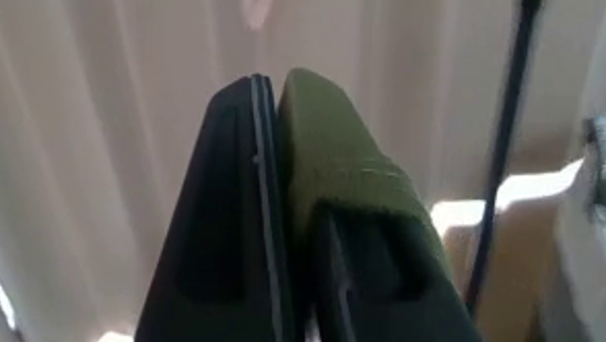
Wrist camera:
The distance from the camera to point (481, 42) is 1.170 meters.
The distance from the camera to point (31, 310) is 1.045 meters.
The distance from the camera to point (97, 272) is 1.077 meters.
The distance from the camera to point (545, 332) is 1.115 meters.
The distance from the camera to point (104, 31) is 0.832 meters.
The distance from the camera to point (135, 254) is 1.066 meters.
